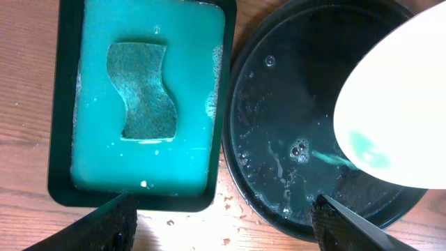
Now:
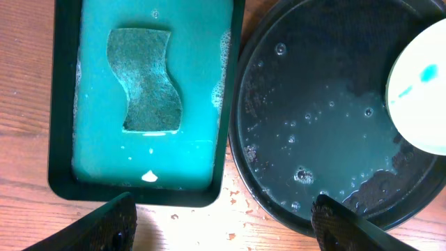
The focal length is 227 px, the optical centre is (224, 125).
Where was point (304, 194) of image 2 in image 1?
[295, 199]
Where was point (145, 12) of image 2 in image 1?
[145, 27]
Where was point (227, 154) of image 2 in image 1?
[221, 160]
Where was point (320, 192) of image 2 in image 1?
[311, 197]
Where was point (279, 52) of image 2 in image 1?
[268, 64]
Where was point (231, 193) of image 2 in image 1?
[225, 198]
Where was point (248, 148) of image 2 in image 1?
[241, 154]
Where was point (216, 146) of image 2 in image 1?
[210, 154]
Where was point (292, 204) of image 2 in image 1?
[284, 209]
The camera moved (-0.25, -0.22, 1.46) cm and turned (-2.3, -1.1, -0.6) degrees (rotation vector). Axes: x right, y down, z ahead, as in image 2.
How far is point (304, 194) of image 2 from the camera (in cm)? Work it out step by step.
Match in image 1: (295, 199)
Lens distortion: small
With the camera's turn undone = (295, 199) rotated by (2.3, 1.1, 0.6) degrees = (298, 190)
Shift in x = 298 - 304 = -6 px, too small to triangulate
Depth by eye ~ 32.3 cm
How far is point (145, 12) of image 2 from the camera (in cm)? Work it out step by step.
Match in image 1: (145, 27)
Lens distortion: small
With the camera's turn undone = (145, 27) rotated by (2.3, 1.1, 0.6) degrees = (150, 16)
Shift in x = 150 - 145 = 5 px, too small to triangulate
Depth by eye ~ 26.1 cm
